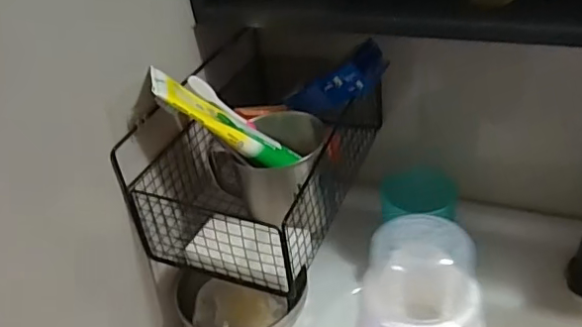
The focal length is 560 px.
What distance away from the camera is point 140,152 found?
49.7cm

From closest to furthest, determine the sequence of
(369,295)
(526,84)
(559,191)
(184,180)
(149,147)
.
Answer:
(369,295) < (149,147) < (184,180) < (559,191) < (526,84)

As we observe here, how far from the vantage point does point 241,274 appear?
48.6 cm

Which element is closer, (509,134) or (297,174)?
(297,174)

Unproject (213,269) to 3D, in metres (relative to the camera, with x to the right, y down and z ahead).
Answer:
(-0.069, 0.094, 0.496)

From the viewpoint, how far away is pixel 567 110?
878 millimetres

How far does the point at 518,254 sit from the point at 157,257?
39.7 cm

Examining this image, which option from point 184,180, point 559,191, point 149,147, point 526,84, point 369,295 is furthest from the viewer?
point 526,84

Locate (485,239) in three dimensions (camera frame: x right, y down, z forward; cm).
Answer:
(23.3, 9.1, 66.7)

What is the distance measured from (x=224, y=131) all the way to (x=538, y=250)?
15.23 inches

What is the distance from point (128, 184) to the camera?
0.481 m

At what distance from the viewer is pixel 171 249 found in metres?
0.529

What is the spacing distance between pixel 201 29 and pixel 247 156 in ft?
0.478

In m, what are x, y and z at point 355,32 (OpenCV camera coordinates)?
(0.064, -0.129, 0.548)

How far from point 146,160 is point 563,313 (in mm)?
444

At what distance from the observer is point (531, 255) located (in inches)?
24.51

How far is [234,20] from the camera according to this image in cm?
55.9

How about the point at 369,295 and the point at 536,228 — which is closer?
the point at 369,295

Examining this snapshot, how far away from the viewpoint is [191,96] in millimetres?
494

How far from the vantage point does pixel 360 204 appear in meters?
0.629

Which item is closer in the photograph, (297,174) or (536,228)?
(297,174)

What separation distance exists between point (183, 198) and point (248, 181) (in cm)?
8.5

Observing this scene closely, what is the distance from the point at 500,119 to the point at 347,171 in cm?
51.2
